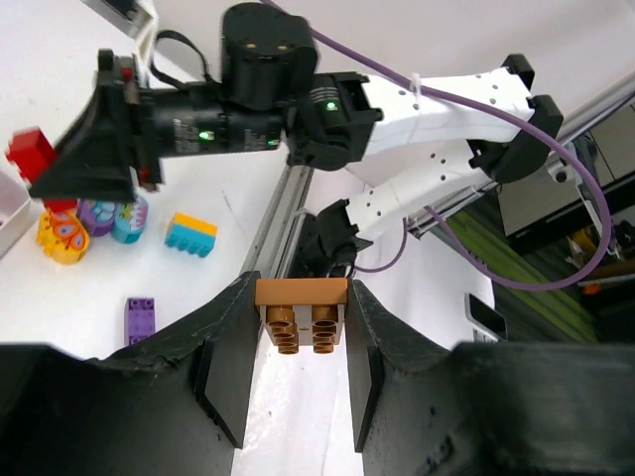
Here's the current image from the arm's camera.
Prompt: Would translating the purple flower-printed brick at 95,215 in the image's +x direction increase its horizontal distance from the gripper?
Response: no

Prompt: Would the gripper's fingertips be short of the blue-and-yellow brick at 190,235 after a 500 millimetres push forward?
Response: no

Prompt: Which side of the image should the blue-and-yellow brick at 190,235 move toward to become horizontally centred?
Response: right

